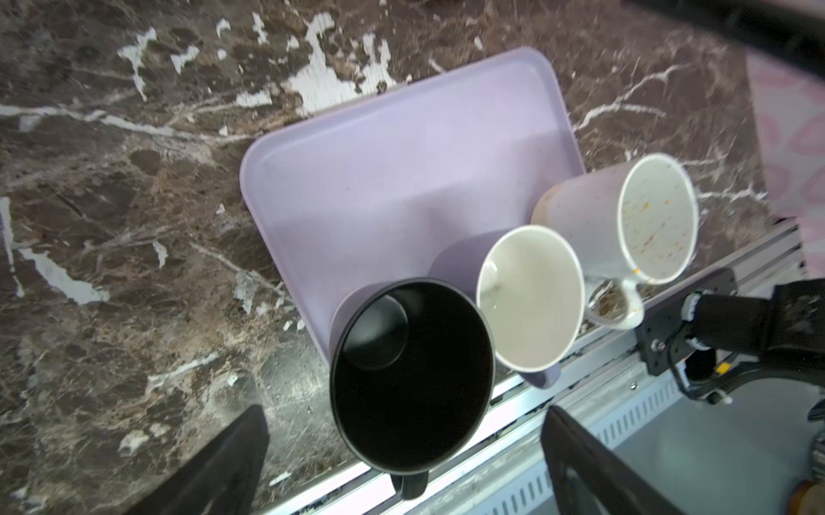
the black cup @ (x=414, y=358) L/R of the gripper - Right
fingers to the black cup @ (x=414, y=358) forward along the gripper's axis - 105 mm
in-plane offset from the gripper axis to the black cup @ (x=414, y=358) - Right 12 mm, down 78 mm
